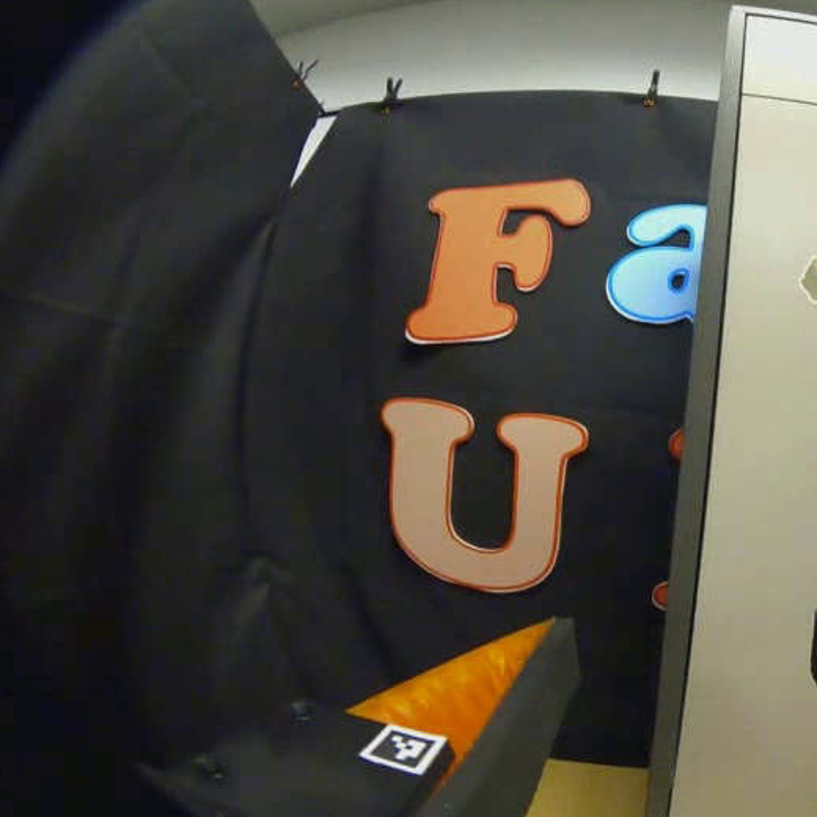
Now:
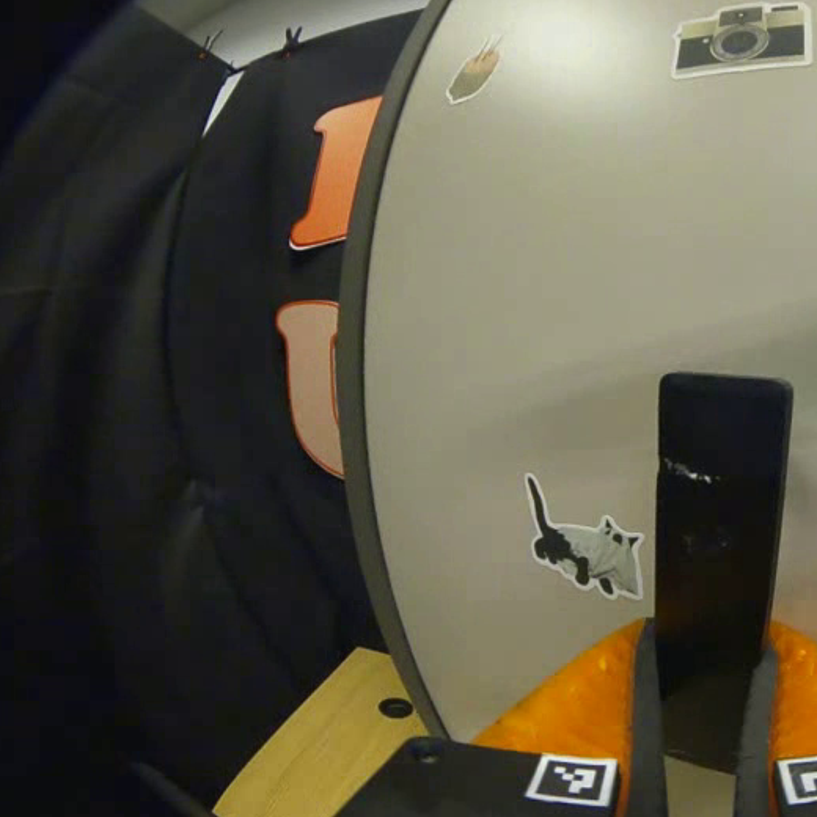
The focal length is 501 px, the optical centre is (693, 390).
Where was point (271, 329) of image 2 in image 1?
[372, 418]
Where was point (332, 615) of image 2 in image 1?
hidden
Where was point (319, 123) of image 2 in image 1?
[434, 202]
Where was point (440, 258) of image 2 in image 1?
[794, 430]
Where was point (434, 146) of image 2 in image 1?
[775, 320]
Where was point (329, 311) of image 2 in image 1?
[449, 415]
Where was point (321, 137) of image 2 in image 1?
[438, 219]
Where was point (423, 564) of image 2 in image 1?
[728, 688]
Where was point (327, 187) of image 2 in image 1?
[451, 278]
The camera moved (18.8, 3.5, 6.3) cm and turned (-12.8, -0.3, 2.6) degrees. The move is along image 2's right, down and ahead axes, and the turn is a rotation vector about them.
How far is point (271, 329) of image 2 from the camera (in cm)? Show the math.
Match in image 1: (372, 418)
Lens distortion: too large to triangulate
Estimated depth ≈ 57.8 cm
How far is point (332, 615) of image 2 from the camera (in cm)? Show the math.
Match in image 1: hidden, so can't triangulate
Estimated depth ≈ 67.1 cm
